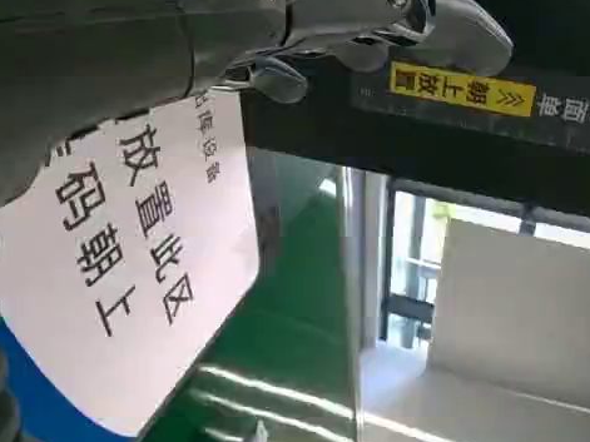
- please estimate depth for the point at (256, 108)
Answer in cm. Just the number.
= 38.3
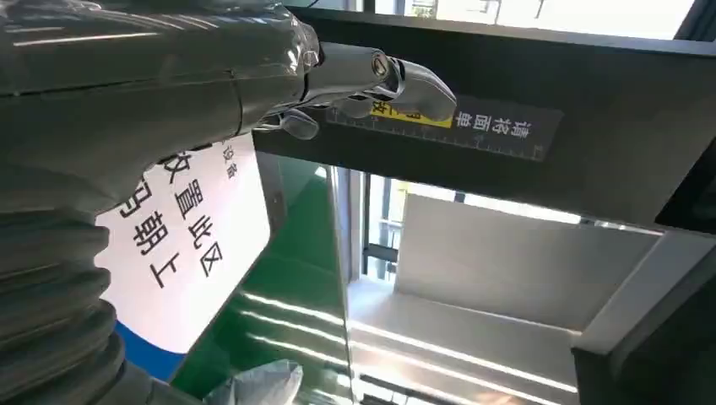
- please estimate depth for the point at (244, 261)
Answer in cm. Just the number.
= 41.4
